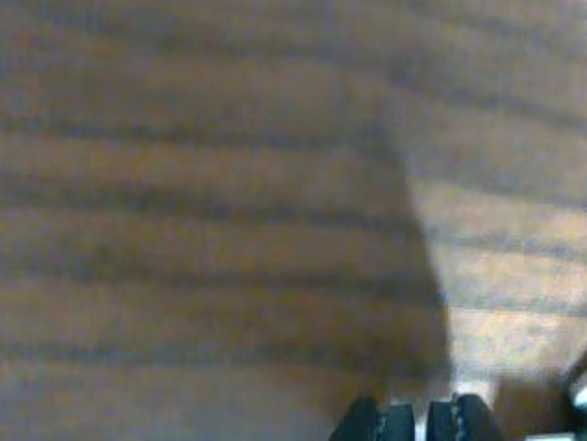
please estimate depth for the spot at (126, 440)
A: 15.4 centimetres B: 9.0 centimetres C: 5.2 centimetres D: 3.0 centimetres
B

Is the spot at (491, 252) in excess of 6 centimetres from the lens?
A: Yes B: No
A

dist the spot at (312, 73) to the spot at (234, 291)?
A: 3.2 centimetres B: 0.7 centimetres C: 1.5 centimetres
A

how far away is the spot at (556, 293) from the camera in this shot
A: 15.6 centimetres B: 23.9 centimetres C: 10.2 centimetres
C

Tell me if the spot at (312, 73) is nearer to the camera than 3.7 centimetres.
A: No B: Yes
A

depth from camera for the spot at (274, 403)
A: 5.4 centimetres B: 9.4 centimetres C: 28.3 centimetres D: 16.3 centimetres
B

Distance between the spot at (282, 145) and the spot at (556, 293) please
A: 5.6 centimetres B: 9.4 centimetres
A

